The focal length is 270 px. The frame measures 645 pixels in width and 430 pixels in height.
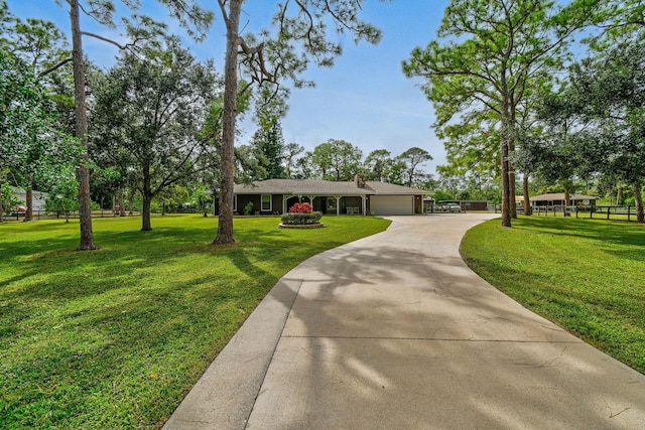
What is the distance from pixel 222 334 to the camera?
108 inches

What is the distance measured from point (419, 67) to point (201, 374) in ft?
52.9

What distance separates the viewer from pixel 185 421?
163 cm

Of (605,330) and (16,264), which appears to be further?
(16,264)

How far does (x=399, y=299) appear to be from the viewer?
3.74 m

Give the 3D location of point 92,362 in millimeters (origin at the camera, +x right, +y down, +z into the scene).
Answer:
(-1935, 1236, 2287)

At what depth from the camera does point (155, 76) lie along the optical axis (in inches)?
476

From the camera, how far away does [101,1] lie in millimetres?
8680

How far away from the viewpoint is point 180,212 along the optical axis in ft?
146

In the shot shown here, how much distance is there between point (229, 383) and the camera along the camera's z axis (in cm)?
199

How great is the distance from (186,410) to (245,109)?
1423cm

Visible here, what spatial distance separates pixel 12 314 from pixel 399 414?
463cm

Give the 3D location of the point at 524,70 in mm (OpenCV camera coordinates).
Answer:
(10174, -7256, 13703)

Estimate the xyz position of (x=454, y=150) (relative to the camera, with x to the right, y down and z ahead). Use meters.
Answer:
(9.57, -4.70, 19.81)

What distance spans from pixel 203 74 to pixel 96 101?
4.52 meters

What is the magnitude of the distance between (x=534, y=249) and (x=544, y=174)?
4.24 metres

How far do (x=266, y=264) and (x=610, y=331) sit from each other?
5.24 meters

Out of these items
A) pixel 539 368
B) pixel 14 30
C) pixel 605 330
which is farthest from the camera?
pixel 14 30

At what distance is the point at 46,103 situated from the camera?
400cm

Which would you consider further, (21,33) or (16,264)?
(21,33)

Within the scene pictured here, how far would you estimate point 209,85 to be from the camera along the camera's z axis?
13.2 m

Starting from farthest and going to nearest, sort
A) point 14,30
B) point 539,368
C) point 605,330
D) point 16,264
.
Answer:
point 14,30 > point 16,264 > point 605,330 > point 539,368

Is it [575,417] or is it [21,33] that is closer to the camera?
[575,417]
